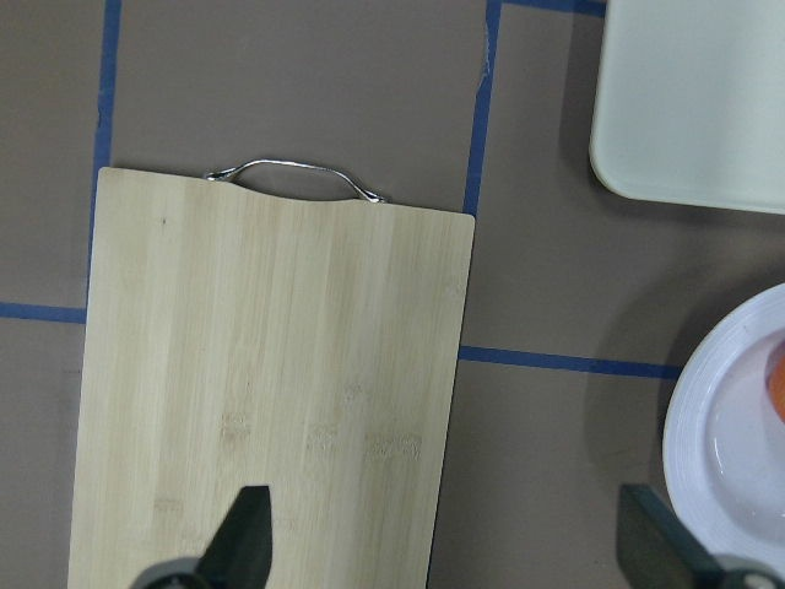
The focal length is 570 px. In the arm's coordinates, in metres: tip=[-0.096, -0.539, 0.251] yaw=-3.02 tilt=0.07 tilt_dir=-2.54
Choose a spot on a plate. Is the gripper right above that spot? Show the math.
Plate: pixel (724, 444)
Where the gripper would land: (393, 352)
Gap right in the image ≈ 0.250 m
Gap up in the image ≈ -0.076 m
Image right, in the arm's axes = (cos(yaw), sin(yaw)) = (cos(-3.02), sin(-3.02)) = (-0.993, -0.121)
Image up, in the arm's axes = (-sin(yaw), cos(yaw)) = (0.121, -0.993)
Move = gap right * image right + gap up * image up = 0.250 * (-0.993, -0.121) + (-0.076) * (0.121, -0.993) = (-0.257, 0.045) m
New position = tip + move = (-0.096, -0.539) + (-0.257, 0.045) = (-0.353, -0.494) m
Length of the move = sqrt((-0.257)^2 + 0.045^2) = 0.261 m
Lined up (within 0.02 m)? 0.261 >= 0.02, so no
